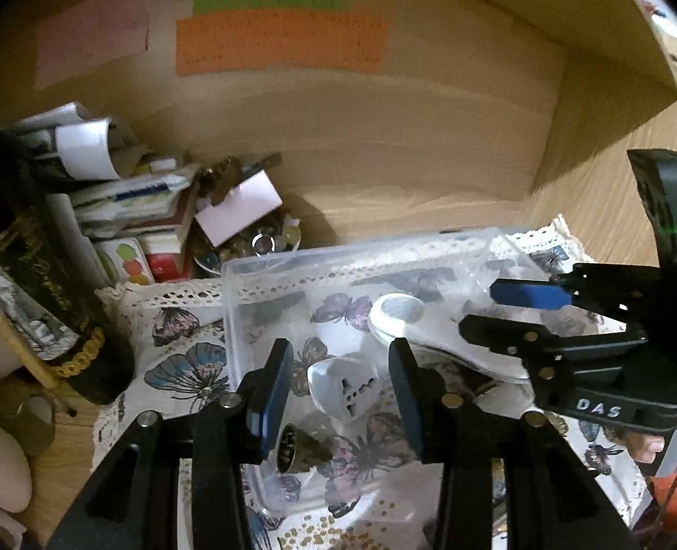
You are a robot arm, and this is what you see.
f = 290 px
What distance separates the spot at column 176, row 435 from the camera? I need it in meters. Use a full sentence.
Relative to the camera, the spot at column 176, row 435 sits at a depth of 0.063 meters.

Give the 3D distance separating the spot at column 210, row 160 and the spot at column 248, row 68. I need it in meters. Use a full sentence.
From the spot at column 210, row 160 to the spot at column 248, row 68 it is 0.102 meters.

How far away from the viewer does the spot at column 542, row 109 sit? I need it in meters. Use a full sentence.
The camera is separated from the spot at column 542, row 109 by 0.305 meters.

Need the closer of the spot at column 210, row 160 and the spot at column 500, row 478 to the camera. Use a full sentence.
Of the spot at column 210, row 160 and the spot at column 500, row 478, the camera is closer to the spot at column 500, row 478.

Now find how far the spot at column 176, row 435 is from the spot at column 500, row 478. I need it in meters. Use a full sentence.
A straight line from the spot at column 500, row 478 to the spot at column 176, row 435 would be 0.209 meters long.

